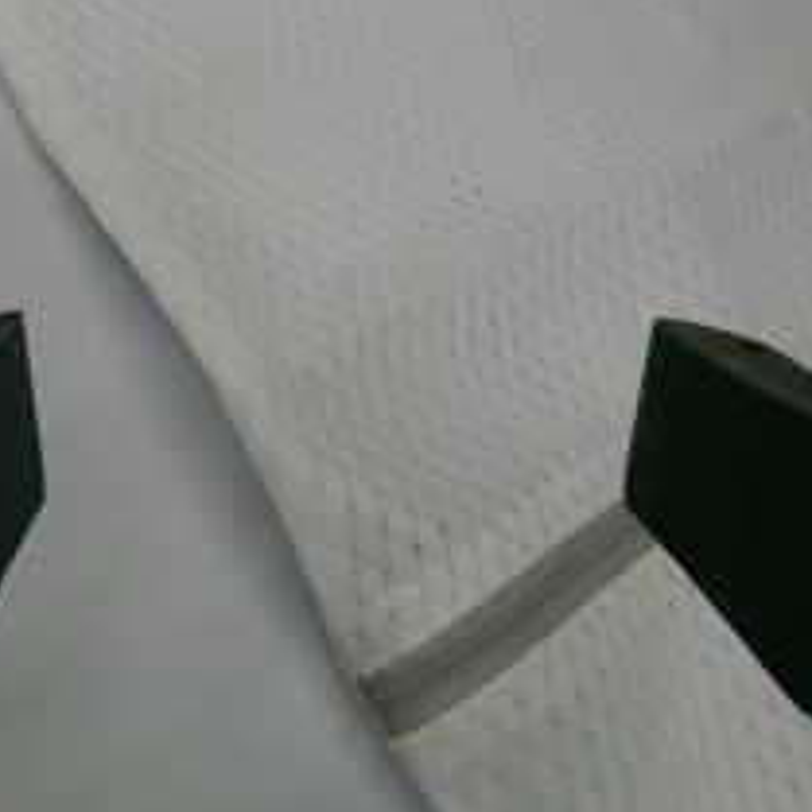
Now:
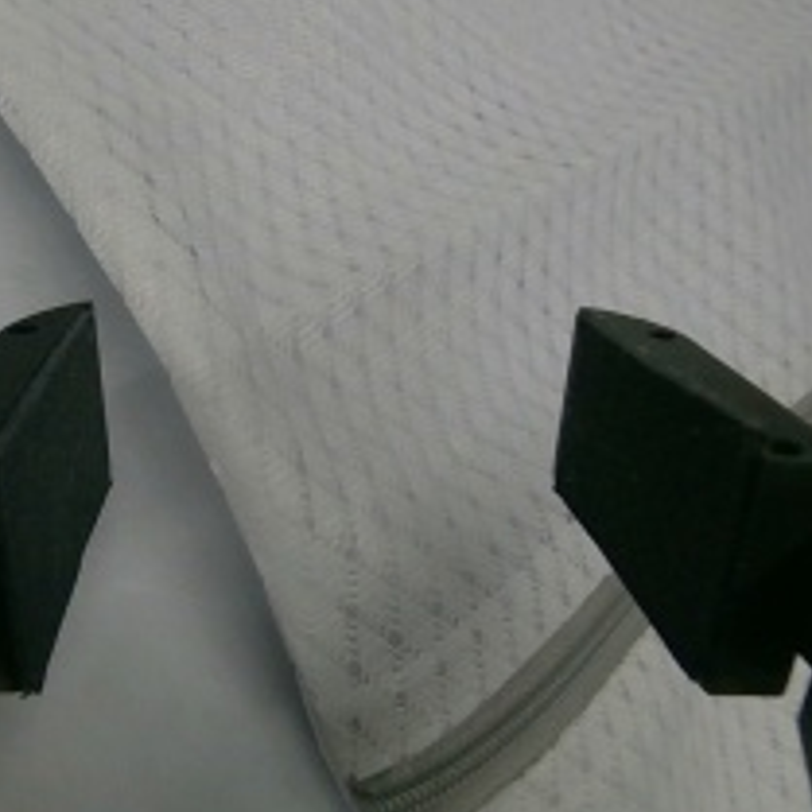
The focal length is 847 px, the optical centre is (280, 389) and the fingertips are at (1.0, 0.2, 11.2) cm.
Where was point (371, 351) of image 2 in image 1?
[370, 372]
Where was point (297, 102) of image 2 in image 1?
[314, 201]
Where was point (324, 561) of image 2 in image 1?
[332, 514]
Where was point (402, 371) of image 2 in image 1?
[398, 385]
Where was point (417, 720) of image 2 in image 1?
[404, 630]
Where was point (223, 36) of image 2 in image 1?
[259, 159]
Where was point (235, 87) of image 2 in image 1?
[265, 192]
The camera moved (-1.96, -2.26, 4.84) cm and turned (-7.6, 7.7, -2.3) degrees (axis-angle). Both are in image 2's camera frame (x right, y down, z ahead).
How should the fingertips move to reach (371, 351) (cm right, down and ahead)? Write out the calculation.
Same point in image 1: (370, 372)
Lens distortion: small
With the camera's turn undone = (370, 372) rotated by (7.6, -7.7, 2.3) degrees = (259, 260)
Parallax in x = 259 - 371 = -112 px
Pixels from centre = 259 - 280 = -21 px
Depth = (focal length * move right - pixels from centre * move ahead) / parallax = (847 * (-1.96) - (-21) * 4.84) / (-112) = (-1660.12 - (-101.64)) / (-112) = -1558.48 / (-112) = 13.9 cm
Right of the camera = (x - centre x) * depth / focal length = (371 - 280) * 13.9 / 847 = 1.5 cm
Down from the camera = (y - centre y) * depth / focal length = (351 - 389) * 13.9 / 847 = -0.6 cm
From the fingertips = (right, down, depth) - fingertips = (1.5, -0.6, 13.9) - (1.0, 0.2, 11.2) = (0.5, -0.8, 2.7) cm
Is that point where the fingertips would close? no
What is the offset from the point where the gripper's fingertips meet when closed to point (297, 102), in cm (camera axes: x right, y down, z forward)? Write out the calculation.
Same point in image 1: (314, 201)
Lens distortion: small
With the camera's turn undone = (314, 201) rotated by (7.6, -7.7, 2.3) degrees = (209, 77)
Parallax in x = 209 - 297 = -88 px
Pixels from centre = 209 - 280 = -71 px
Depth = (focal length * move right - pixels from centre * move ahead) / parallax = (847 * (-1.96) - (-71) * 4.84) / (-88) = (-1660.12 - (-343.64)) / (-88) = -1316.48 / (-88) = 15.0 cm
Right of the camera = (x - centre x) * depth / focal length = (297 - 280) * 15.0 / 847 = 0.3 cm
Down from the camera = (y - centre y) * depth / focal length = (102 - 389) * 15.0 / 847 = -5.1 cm
From the fingertips = (right, down, depth) - fingertips = (0.3, -5.1, 15.0) - (1.0, 0.2, 11.2) = (-0.7, -5.3, 3.8) cm
Is that point where the fingertips would close? no
